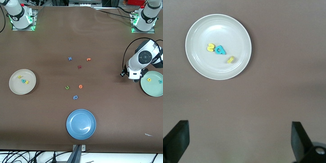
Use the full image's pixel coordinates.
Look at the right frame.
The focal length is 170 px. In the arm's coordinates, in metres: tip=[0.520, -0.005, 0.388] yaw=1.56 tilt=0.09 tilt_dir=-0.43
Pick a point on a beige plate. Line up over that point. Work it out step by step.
Beige plate: at (198, 32)
Where the gripper would land: (252, 56)
Offset right in the picture ≈ -0.164 m
Offset up in the picture ≈ 0.078 m
Picture right, in the arm's axes = (cos(yaw), sin(yaw)) = (cos(1.56), sin(1.56)) = (0.011, 1.000)
Picture up, in the arm's axes = (-sin(yaw), cos(yaw)) = (-1.000, 0.011)
Move = offset right × picture right + offset up × picture up = -0.164 × (0.011, 1.000) + 0.078 × (-1.000, 0.011) = (-0.080, -0.163) m
Goal = tip + move = (0.520, -0.005) + (-0.080, -0.163) = (0.440, -0.168) m
Distance to move = √((-0.080)² + (-0.163)²) = 0.182 m
Already lined up (within 0.02 m)? 0.182 ≥ 0.02, so no
